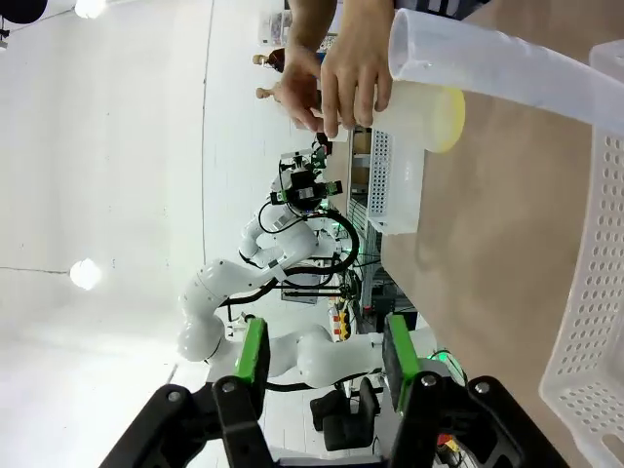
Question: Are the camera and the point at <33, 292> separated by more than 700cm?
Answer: nope

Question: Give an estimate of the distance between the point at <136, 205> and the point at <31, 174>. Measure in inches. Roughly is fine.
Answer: 61in

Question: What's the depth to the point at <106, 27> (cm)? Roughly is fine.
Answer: 322cm

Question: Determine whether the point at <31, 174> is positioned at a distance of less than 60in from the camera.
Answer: nope

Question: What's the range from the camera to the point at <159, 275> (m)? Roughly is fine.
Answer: 4.16m

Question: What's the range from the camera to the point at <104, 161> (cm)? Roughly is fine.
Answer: 366cm

